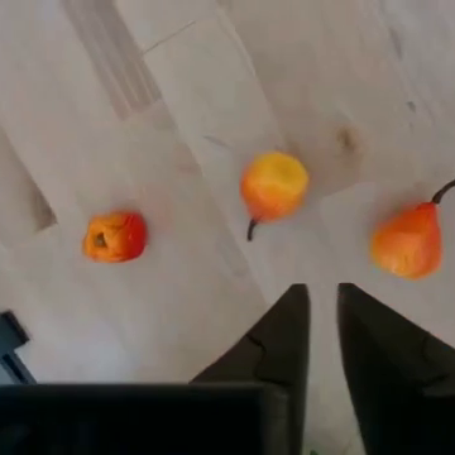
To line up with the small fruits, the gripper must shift left.
